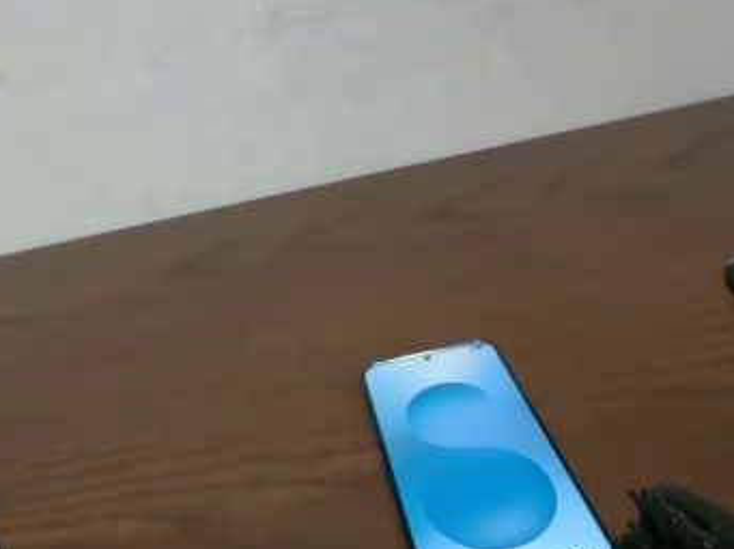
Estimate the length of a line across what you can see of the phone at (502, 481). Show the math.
True size ≈ 7.3 cm
Opposite edges: (402, 510), (565, 463)
Apparent size = √((565 - 402)² + (510 - 463)²) = 170 px
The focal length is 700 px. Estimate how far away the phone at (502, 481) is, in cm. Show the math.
Distance from the camera = focal length × true size / apparent size = 700 × 7.3 / 170 = 30.1 cm
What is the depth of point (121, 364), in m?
0.433
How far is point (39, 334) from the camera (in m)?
0.481
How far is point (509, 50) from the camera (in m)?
0.597
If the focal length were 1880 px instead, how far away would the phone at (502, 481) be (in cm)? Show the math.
Distance from the camera = focal length × true size / apparent size = 1880 × 7.3 / 170 = 80.7 cm
